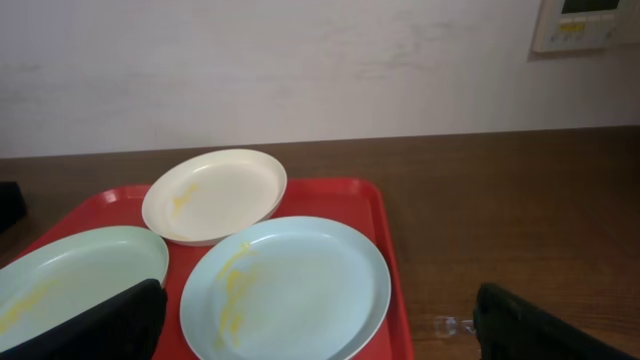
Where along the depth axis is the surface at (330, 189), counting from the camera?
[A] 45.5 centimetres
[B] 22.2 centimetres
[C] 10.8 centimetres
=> [A] 45.5 centimetres
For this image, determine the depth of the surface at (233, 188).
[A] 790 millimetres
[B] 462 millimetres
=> [B] 462 millimetres
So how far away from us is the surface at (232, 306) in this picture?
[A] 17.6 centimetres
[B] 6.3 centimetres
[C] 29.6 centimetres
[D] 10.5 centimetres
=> [C] 29.6 centimetres
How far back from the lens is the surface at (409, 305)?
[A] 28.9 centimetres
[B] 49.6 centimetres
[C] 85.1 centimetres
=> [A] 28.9 centimetres
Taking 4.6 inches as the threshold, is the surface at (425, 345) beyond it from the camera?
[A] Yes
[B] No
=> [A] Yes
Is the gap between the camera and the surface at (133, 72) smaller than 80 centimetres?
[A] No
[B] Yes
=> [B] Yes
